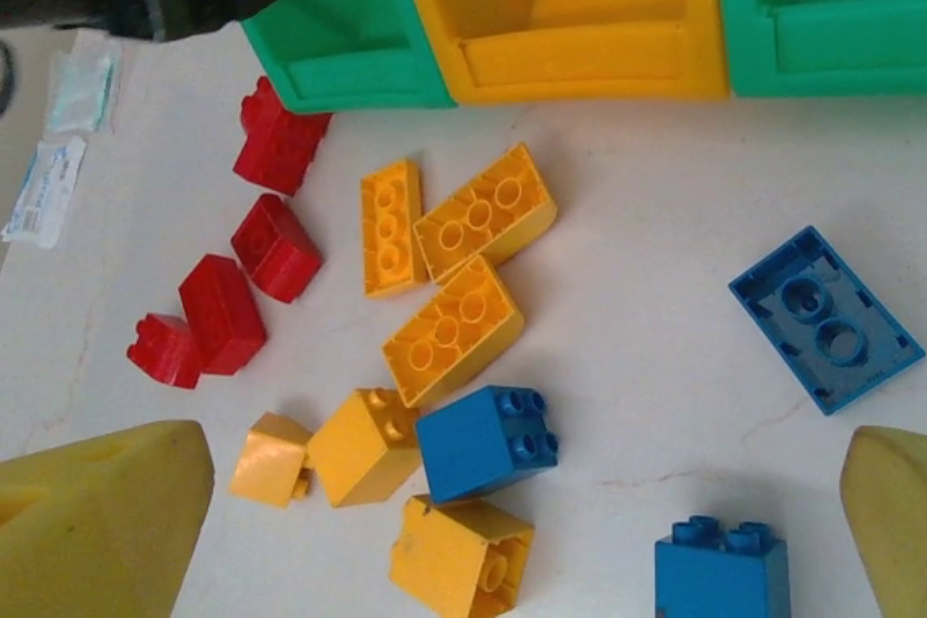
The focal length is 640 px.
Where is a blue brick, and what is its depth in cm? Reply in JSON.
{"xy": [826, 325], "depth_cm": 18.9}
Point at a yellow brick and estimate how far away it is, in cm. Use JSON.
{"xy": [458, 553], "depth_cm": 22.4}
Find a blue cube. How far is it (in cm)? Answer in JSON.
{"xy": [711, 573], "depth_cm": 18.0}
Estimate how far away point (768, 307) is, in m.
0.21
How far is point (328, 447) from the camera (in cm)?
27.0
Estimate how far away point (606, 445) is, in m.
0.24
